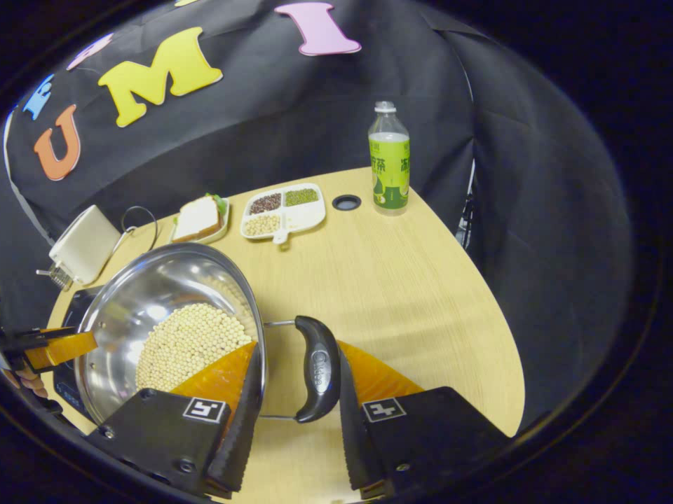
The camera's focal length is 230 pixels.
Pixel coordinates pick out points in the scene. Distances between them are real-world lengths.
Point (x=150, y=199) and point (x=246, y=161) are 0.357 m apart.
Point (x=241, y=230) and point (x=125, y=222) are 0.610 m apart.
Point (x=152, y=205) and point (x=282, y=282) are 0.611 m apart.
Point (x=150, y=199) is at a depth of 0.522 m.
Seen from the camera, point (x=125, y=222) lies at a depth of 0.543 m.
